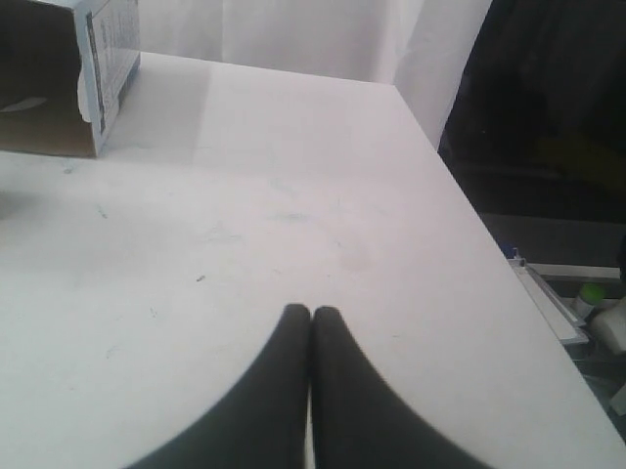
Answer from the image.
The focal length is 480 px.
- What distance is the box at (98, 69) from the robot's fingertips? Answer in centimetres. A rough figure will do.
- 39 centimetres.
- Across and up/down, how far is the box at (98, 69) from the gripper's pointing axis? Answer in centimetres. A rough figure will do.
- Left by 18 centimetres and up by 4 centimetres.
